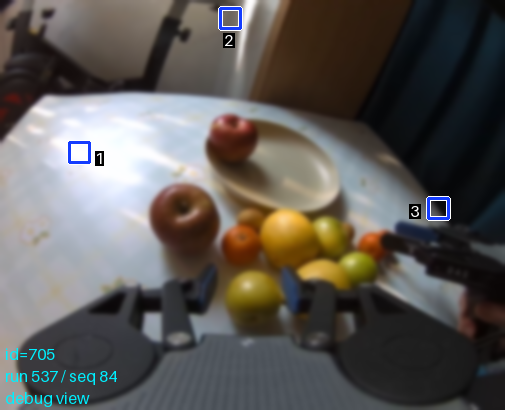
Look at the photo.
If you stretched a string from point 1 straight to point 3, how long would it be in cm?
about 80.8cm
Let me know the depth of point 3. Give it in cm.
about 49.5cm
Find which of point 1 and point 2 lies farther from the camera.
point 2
